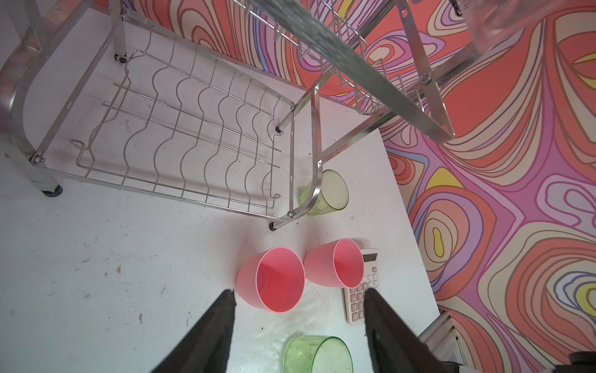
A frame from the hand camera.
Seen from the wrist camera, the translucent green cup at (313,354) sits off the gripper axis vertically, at 0.25 meters down.
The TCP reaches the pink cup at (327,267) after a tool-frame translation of 0.05 meters right, 0.20 meters down and 0.20 meters forward.
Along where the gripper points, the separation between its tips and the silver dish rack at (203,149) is 0.31 meters.
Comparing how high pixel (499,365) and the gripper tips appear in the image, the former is lower.
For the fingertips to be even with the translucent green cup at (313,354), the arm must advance 0.10 meters.
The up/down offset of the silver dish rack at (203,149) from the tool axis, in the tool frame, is 0.03 meters down.
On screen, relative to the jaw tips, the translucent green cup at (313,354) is lower.
